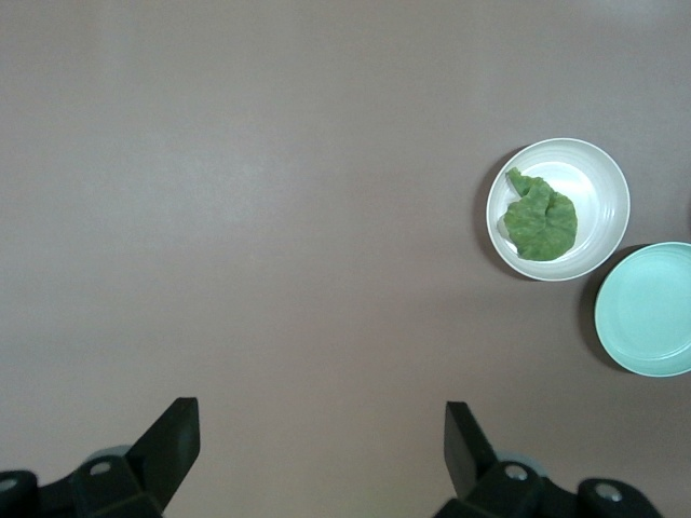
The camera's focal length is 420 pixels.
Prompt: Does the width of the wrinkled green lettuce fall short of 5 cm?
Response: no

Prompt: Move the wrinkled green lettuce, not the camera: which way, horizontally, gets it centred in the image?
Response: left

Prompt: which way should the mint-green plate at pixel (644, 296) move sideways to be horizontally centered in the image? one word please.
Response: left

